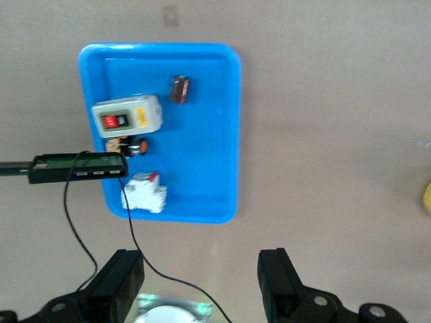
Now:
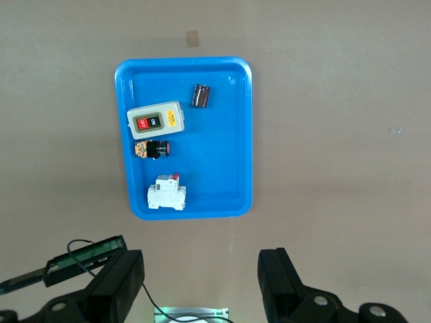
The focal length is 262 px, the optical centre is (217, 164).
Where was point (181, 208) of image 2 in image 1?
[158, 210]
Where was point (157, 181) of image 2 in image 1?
[132, 181]
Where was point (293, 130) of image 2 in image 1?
[290, 135]
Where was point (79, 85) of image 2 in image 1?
[44, 69]
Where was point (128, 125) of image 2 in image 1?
[94, 121]
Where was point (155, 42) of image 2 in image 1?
[125, 19]
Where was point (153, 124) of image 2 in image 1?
[122, 123]
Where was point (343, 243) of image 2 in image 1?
[338, 259]
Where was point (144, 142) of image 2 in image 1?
[116, 139]
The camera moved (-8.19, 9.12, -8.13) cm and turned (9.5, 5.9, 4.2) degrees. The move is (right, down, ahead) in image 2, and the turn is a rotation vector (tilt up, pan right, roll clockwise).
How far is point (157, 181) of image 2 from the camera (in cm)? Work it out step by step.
In image 1: (132, 181)
Lens distortion: small
Without the rotation = (132, 181) rotated by (-9.5, -5.9, -4.2) degrees = (101, 235)
Parallax in x = 101 - 157 = -56 px
Pixels from centre = 101 - 217 = -116 px
Depth = (focal length * move right - pixels from centre * move ahead) / parallax = (262 * (-8.19) - (-116) * (-8.13)) / (-56) = (-2145.78 - 943.08) / (-56) = -3088.86 / (-56) = 55.2 cm
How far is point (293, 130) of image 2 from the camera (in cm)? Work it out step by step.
In image 1: (290, 135)
Lens distortion: small
Without the rotation = (290, 135) rotated by (-9.5, -5.9, -4.2) degrees = (261, 175)
Parallax in y = 175 - 130 = 45 px
Pixels from centre = 175 - 164 = 11 px
Depth = (focal length * move down - pixels from centre * move ahead) / parallax = (262 * 9.12 - 11 * (-8.13)) / 45 = (2389.44 - (-89.43)) / 45 = 2478.87 / 45 = 55.1 cm
